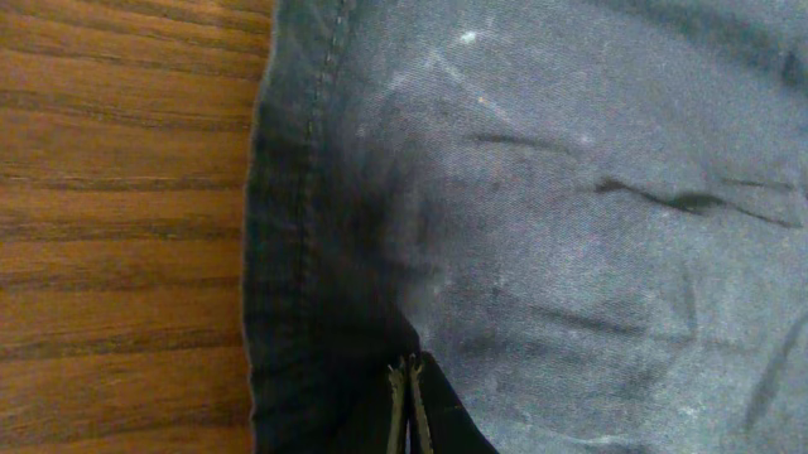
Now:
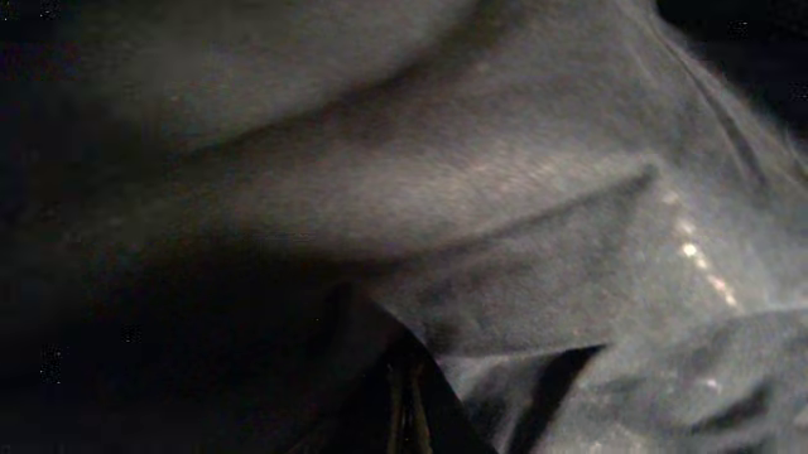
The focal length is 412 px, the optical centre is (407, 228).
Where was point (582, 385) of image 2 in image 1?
[759, 428]
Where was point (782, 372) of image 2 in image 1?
out of view
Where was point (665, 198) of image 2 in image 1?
out of view
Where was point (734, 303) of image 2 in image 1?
out of view
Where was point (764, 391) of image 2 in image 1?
out of view
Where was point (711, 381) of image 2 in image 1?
out of view
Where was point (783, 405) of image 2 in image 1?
out of view
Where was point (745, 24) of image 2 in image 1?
out of view
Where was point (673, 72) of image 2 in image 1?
out of view
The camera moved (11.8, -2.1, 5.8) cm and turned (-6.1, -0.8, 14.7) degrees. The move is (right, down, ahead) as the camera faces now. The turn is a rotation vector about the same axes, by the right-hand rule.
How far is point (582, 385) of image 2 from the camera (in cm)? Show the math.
In image 1: (759, 428)
Lens distortion: small
With the camera's turn undone = (759, 428) rotated by (6.1, 0.8, -14.7) degrees = (790, 286)
Shift in x = 790 - 582 = 208 px
Pixels from centre = 790 - 407 = 383 px
Depth = (focal length * move right - pixels from centre * move ahead) / shift = (412 * 11.8 - 383 * 5.8) / 208 = (4861.6 - 2221.4) / 208 = 2640.2 / 208 = 12.7 cm
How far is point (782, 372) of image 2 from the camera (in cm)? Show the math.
In image 1: out of view, so can't triangulate
Estimated depth ≈ 17.1 cm
